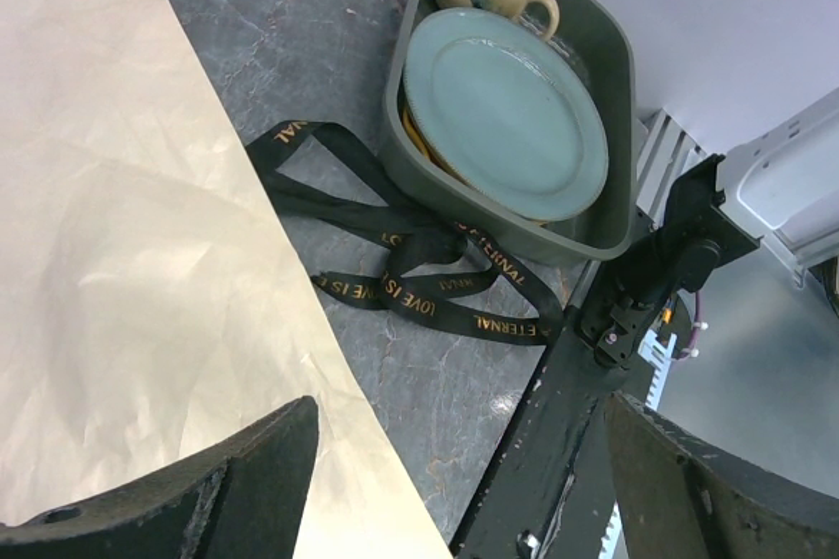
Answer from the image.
If this photo were rotated 180 degrees, would the orange-tan paper at (164, 320) end up right of centre?
Yes.
If air were blown at the orange-tan paper at (164, 320) from the outside inward toward the photo's middle, which way would the orange-tan paper at (164, 320) be pushed, right or left?
Right.
